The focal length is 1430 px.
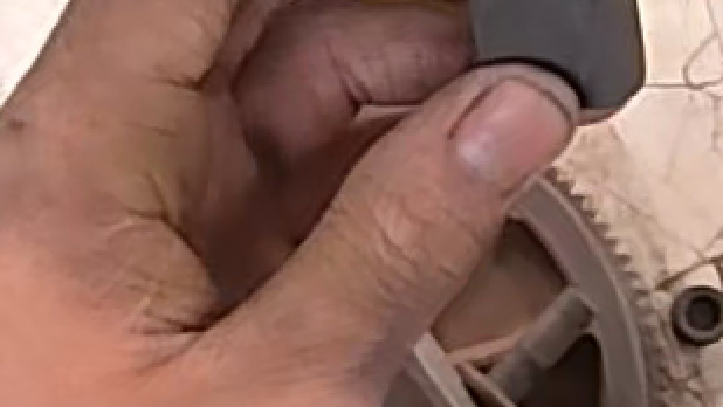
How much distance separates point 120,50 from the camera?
18.3 centimetres

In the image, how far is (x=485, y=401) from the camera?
63.9 centimetres

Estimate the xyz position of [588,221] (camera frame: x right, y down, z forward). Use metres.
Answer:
(0.111, 0.009, 0.697)

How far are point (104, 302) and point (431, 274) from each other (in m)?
0.040

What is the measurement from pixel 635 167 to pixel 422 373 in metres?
0.201

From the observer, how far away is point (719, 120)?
0.748m

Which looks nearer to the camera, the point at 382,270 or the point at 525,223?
the point at 382,270

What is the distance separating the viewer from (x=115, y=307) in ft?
0.587

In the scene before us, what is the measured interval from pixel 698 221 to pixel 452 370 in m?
0.186

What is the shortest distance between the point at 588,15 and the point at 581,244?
0.519 m

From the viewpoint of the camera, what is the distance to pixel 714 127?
74.7cm

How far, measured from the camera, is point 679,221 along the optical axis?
738 mm

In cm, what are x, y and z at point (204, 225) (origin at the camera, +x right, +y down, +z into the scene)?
(-2.3, 0.3, 21.0)

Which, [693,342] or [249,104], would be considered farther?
[693,342]

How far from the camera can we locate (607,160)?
0.735 meters

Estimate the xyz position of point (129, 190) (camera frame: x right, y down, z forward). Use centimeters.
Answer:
(-2.9, -0.2, 18.0)

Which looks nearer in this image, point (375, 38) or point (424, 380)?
point (375, 38)

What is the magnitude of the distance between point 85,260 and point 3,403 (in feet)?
0.066

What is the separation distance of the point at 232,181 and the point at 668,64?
1.874ft

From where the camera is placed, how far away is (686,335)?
28.21 inches

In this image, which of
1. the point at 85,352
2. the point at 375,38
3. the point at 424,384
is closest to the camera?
the point at 85,352

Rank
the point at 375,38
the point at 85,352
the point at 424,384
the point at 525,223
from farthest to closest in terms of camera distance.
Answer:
the point at 525,223
the point at 424,384
the point at 375,38
the point at 85,352

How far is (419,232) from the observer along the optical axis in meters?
0.178
